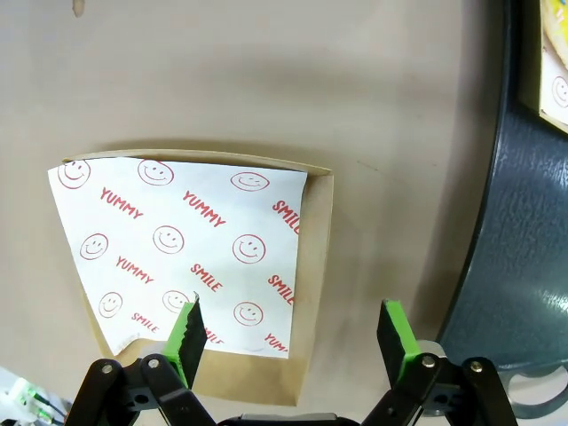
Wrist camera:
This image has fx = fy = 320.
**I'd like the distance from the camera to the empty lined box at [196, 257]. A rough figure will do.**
6 in.

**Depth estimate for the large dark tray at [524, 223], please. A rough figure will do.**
6 in.

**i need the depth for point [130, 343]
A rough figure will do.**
7 in.

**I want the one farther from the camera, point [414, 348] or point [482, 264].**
Point [482, 264].

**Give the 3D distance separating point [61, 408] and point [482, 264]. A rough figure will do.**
28 in.

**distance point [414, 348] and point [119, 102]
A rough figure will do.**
7 in.

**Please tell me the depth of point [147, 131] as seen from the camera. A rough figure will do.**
6 in.

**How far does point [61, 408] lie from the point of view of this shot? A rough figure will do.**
17 in.

